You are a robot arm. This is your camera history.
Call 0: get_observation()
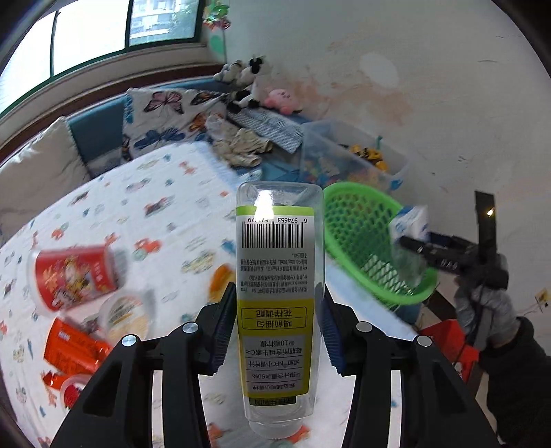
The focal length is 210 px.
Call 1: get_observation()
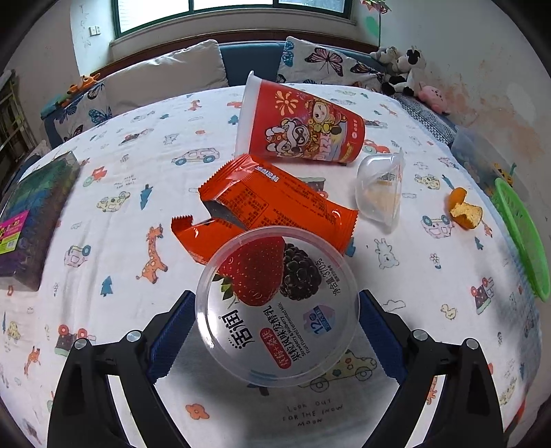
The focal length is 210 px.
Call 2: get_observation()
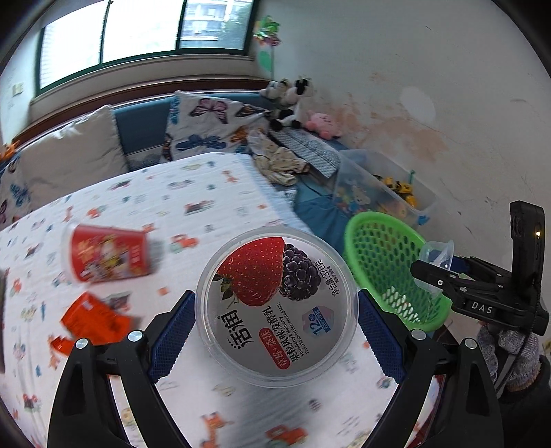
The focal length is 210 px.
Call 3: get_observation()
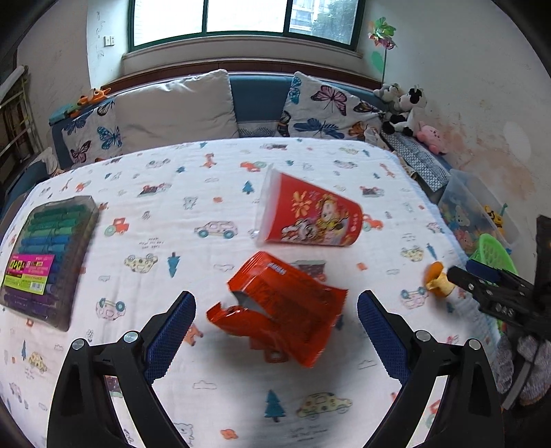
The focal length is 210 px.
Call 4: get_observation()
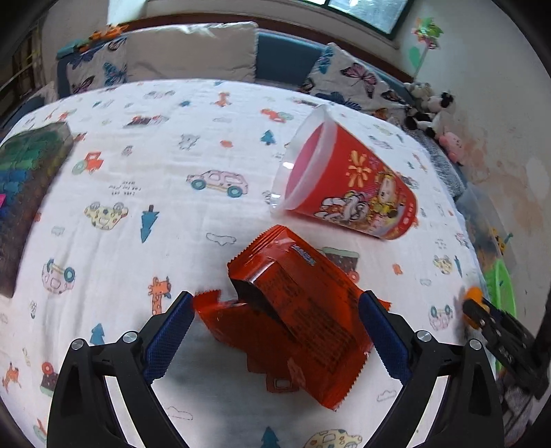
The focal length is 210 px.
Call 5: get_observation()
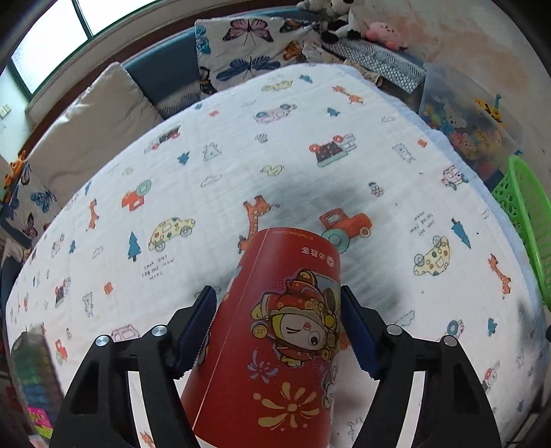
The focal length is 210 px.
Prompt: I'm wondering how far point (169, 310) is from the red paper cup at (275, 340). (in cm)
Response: 11.4 centimetres.

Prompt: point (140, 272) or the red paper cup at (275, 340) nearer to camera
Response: The red paper cup at (275, 340).

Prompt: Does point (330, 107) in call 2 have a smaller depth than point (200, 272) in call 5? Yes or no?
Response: No.

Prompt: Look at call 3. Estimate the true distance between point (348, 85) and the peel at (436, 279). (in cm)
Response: 136.0 centimetres.

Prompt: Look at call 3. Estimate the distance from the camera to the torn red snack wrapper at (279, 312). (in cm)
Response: 18.0 centimetres.

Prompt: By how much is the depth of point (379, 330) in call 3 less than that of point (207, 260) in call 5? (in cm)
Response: 7.6 centimetres.

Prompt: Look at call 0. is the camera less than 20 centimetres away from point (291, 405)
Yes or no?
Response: Yes.

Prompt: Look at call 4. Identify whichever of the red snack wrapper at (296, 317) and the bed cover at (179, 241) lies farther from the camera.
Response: The bed cover.

